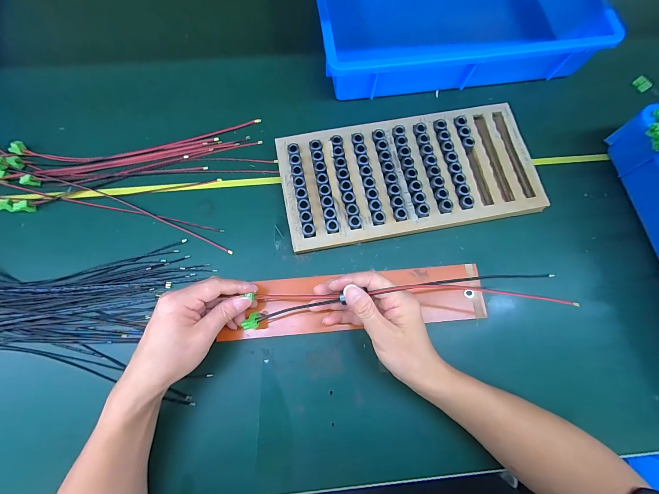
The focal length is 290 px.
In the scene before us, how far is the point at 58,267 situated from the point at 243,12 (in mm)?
514

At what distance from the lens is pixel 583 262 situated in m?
0.41

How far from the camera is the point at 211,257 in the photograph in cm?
40.4

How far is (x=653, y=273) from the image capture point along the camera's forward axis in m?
0.39

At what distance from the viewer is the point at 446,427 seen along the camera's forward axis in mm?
335

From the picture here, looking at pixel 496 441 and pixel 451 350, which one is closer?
pixel 496 441

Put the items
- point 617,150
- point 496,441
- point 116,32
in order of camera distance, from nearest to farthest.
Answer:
point 496,441 < point 617,150 < point 116,32

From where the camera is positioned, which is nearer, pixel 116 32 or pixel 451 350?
pixel 451 350

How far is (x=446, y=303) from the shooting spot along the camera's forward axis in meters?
0.38

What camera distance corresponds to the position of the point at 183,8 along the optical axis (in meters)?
0.52

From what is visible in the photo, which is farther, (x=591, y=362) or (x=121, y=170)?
(x=121, y=170)

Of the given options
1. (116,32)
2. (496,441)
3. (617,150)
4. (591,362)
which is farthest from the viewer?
(116,32)

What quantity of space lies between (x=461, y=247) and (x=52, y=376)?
1.971ft

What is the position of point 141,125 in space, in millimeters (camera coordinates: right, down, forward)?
(-298, -193, 463)

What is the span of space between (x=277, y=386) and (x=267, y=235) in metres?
0.20

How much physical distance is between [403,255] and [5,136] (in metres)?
0.62

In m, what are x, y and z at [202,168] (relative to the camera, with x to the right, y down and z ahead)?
(-0.190, -0.119, 0.439)

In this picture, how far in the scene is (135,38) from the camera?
1.680 feet

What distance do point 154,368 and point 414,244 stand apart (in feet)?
1.10

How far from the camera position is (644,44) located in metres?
0.49

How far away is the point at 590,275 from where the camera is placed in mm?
404

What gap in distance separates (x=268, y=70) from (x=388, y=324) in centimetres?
44.7

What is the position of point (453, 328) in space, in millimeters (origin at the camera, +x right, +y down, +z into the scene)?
(163, 107, 382)
